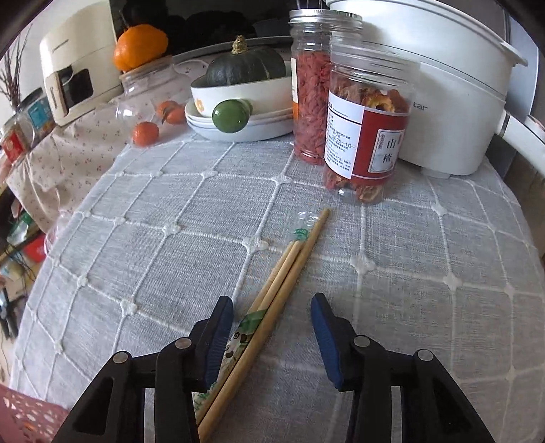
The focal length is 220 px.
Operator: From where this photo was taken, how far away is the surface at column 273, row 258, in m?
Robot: Looks like 0.139 meters.
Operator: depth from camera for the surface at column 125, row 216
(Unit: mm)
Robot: About 181 millimeters from the camera.
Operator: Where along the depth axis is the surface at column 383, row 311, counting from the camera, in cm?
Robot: Roughly 10.8 centimeters.
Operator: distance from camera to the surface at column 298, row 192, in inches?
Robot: Around 7.0 inches.
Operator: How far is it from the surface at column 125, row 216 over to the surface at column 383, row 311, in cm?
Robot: About 22.8 centimeters.
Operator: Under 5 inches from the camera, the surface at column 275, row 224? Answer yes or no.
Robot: No
